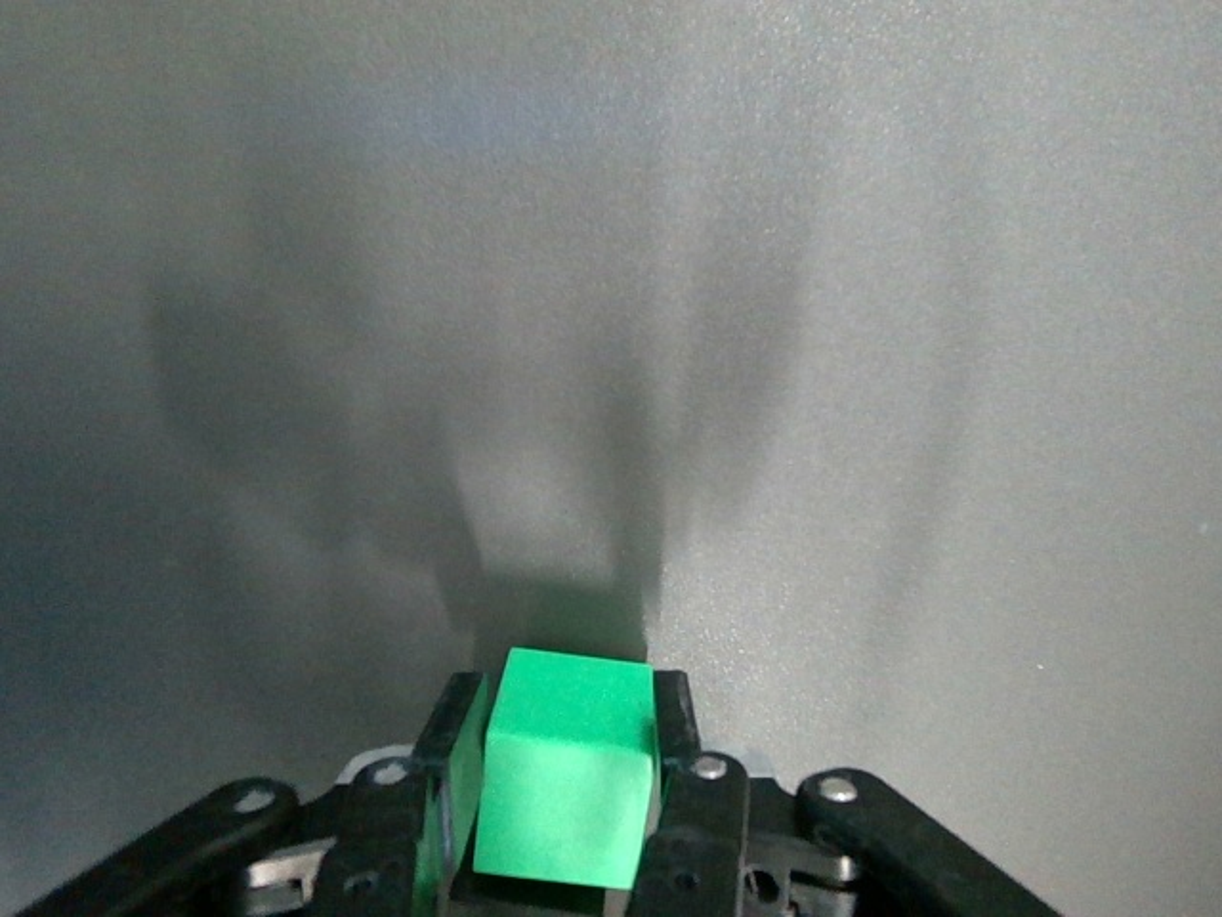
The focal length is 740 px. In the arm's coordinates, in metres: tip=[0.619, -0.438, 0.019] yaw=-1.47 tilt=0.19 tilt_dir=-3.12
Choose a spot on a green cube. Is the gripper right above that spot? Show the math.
Green cube: at (569, 749)
Spot straight below the gripper: (570, 746)
Offset right in the picture ~ 0.001 m
Offset up in the picture ~ 0.014 m
Picture right, in the arm's axes = (cos(yaw), sin(yaw)) = (cos(-1.47), sin(-1.47)) = (0.101, -0.995)
Picture up, in the arm's axes = (-sin(yaw), cos(yaw)) = (0.995, 0.101)
Move = offset right * picture right + offset up * picture up = 0.001 * (0.101, -0.995) + 0.014 * (0.995, 0.101) = (0.014, 0.000) m
Target = tip + move = (0.619, -0.438) + (0.014, 0.000) = (0.633, -0.438) m
Length of the move = sqrt(0.014**2 + 0.000**2) = 0.014 m
Lined up (within 0.02 m)? 0.014 < 0.02, so yes
